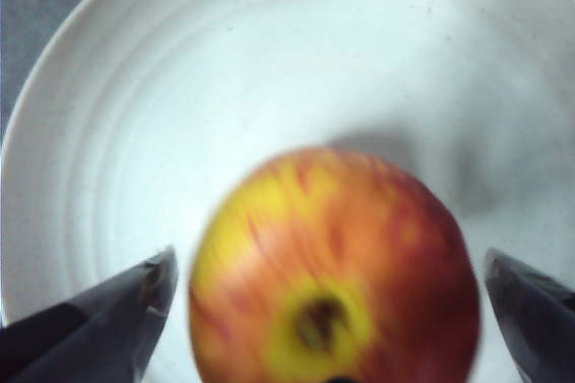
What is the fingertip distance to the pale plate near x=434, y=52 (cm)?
7.2 cm
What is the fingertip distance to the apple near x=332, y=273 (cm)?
4.7 cm
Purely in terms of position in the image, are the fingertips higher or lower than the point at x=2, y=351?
higher
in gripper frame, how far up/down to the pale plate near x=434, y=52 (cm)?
up by 5.6 cm
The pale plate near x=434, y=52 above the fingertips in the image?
yes
